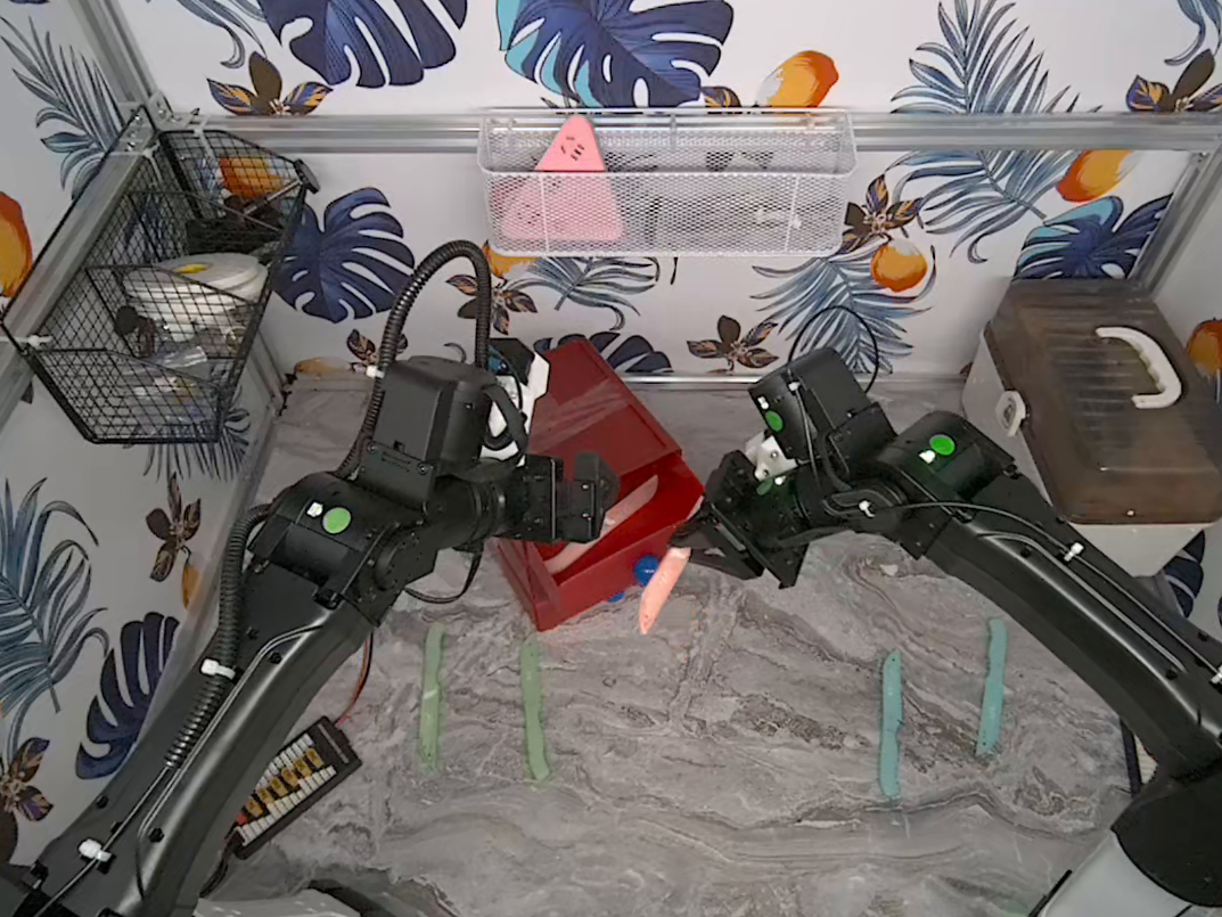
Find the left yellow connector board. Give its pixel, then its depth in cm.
(342, 759), 87.6 cm
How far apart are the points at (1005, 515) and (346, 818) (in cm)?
70.0
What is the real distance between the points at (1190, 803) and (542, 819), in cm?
59.2
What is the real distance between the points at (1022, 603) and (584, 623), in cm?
58.3
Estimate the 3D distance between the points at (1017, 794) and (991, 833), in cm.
5.2
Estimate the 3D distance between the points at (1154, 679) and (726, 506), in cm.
29.5
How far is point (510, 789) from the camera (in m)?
0.875
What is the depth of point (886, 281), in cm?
115.0
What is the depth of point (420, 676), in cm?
94.9
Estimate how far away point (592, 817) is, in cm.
85.5
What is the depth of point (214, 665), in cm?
43.1
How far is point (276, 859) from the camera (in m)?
0.833
